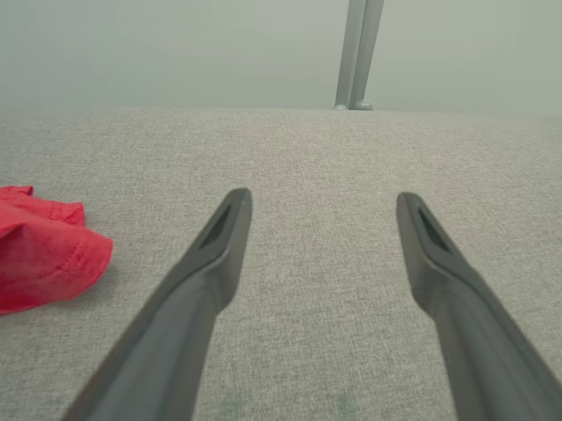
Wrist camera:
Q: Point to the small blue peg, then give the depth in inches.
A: small blue peg not found
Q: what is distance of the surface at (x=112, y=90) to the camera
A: 24.8 in
